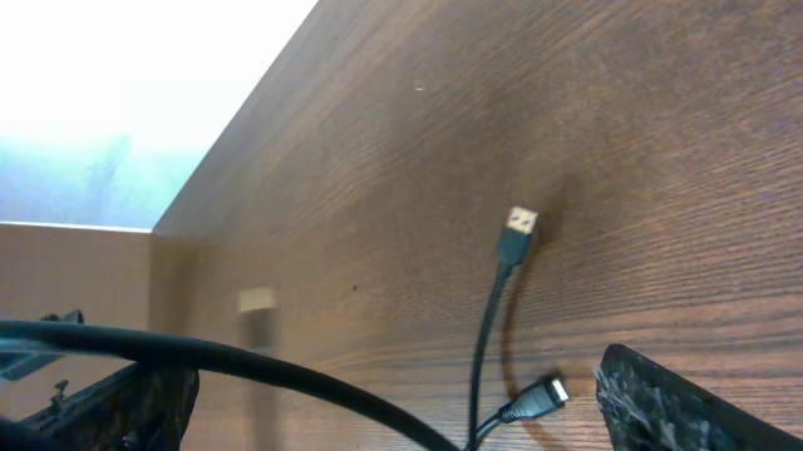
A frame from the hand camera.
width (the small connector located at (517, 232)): 0.016 meters
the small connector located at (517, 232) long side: 0.032 meters
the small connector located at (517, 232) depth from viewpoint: 0.227 meters
